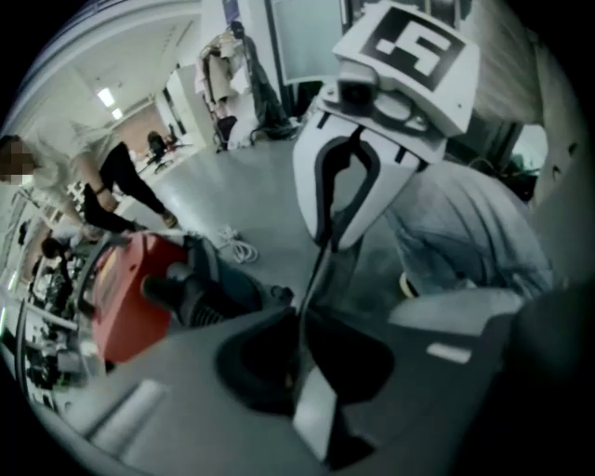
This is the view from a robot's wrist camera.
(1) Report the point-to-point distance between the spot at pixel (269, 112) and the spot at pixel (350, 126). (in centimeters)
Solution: 210.5 centimetres
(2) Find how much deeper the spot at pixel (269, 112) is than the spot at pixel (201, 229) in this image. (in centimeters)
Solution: 67.1 centimetres
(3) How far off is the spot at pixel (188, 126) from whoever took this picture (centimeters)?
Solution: 236.3 centimetres
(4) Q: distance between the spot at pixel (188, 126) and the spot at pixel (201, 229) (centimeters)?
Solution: 379.5 centimetres
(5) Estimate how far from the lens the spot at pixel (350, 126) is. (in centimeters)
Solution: 8.5 centimetres
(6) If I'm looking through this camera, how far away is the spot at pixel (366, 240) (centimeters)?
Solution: 64.8 centimetres
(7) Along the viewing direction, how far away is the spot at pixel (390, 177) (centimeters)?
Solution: 8.7 centimetres
